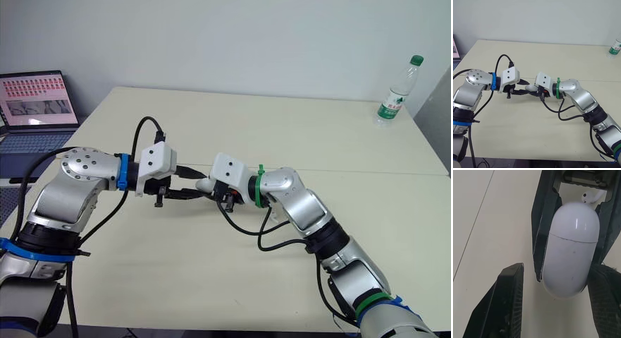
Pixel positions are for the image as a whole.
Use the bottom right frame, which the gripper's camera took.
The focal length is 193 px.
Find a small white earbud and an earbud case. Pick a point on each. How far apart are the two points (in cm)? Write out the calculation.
Small white earbud: pixel (591, 195), depth ~ 25.3 cm
Earbud case: pixel (570, 251), depth ~ 8.0 cm
Offset across the image ~ 9.3 cm
Depth offset = 25.3 - 8.0 = 17.3 cm
Straight-line distance = sqrt(offset across the image**2 + depth offset**2) = sqrt(9.3**2 + 17.3**2) = 19.6 cm
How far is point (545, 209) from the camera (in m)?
0.105
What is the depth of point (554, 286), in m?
0.085
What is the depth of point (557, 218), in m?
0.083
